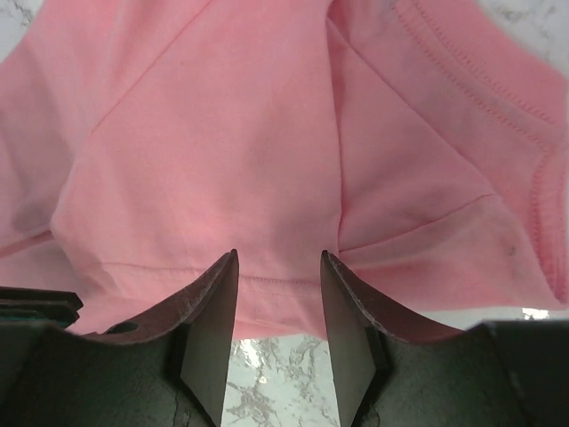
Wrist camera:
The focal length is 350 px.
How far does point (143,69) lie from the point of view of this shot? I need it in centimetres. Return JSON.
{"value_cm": 20}
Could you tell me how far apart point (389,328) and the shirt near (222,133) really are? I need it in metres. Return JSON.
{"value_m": 0.14}
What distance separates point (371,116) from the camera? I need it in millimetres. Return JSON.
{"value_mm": 150}
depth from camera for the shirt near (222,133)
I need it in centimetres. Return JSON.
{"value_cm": 18}
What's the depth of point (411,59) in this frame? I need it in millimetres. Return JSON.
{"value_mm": 140}
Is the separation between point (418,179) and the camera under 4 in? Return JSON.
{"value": false}
